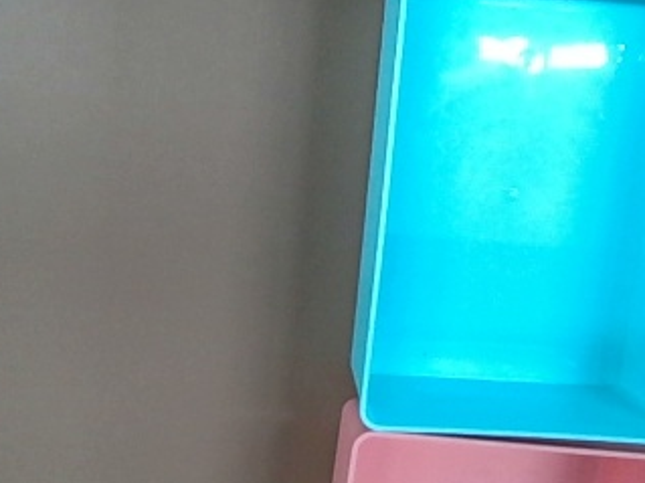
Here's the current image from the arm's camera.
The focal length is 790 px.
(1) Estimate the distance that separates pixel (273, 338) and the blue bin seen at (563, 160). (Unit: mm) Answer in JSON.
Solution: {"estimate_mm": 261}
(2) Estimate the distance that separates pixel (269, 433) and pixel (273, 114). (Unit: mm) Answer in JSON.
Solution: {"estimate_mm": 253}
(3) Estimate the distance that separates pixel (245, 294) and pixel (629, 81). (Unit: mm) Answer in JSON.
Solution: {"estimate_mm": 332}
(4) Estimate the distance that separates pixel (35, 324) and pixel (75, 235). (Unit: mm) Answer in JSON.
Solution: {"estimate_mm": 78}
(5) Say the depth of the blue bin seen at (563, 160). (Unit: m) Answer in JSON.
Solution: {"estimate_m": 0.629}
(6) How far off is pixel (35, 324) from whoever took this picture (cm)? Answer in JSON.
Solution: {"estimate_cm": 59.2}
